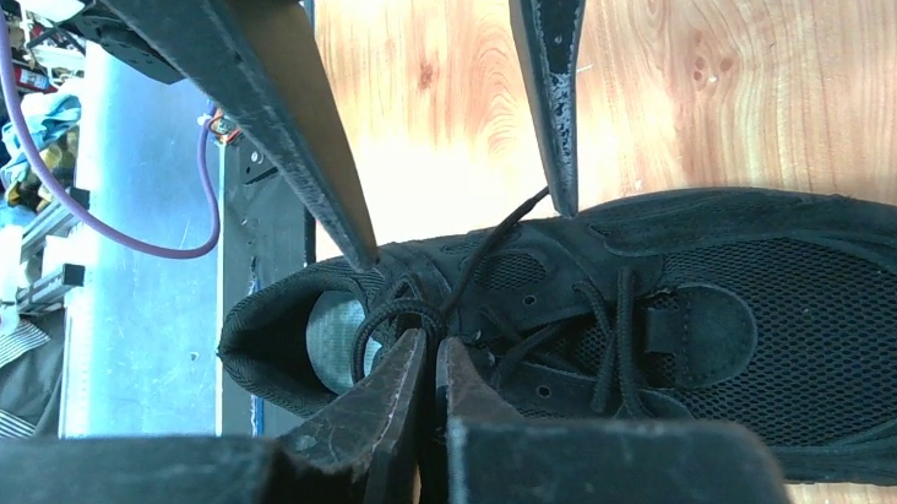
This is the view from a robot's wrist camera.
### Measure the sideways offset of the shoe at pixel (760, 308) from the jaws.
8.6 cm right

